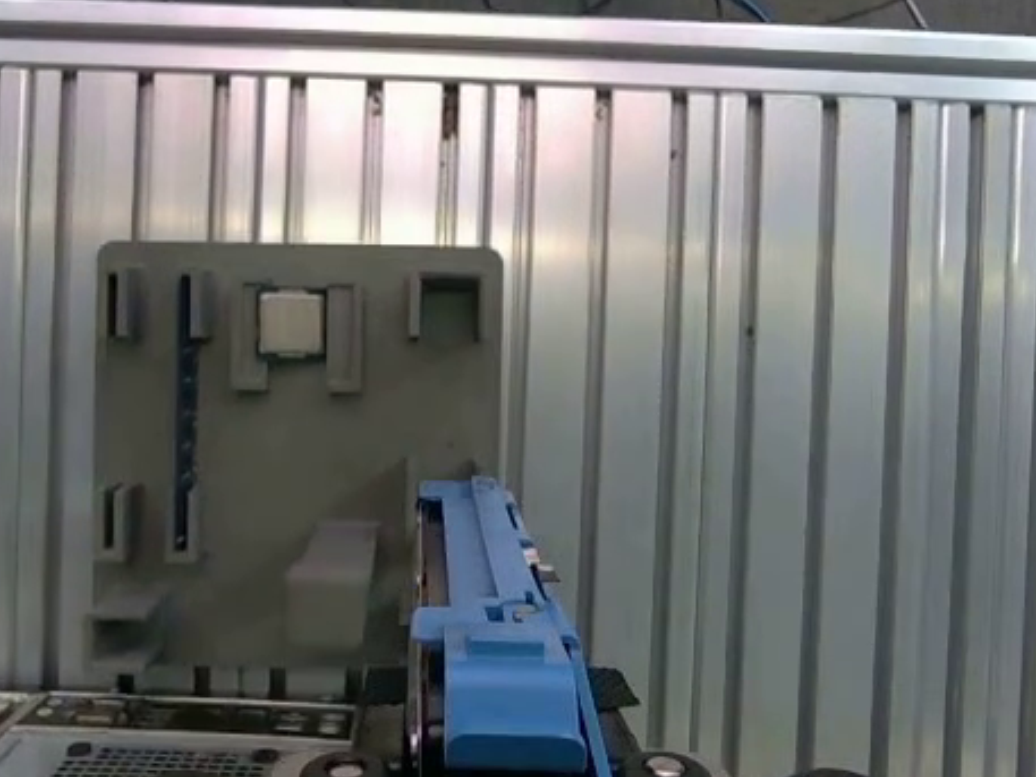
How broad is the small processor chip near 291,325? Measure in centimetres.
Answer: Approximately 3.1 centimetres.
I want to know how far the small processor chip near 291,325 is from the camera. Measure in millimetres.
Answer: Looks like 450 millimetres.
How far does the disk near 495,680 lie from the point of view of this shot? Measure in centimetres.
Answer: Depth: 12.2 centimetres.
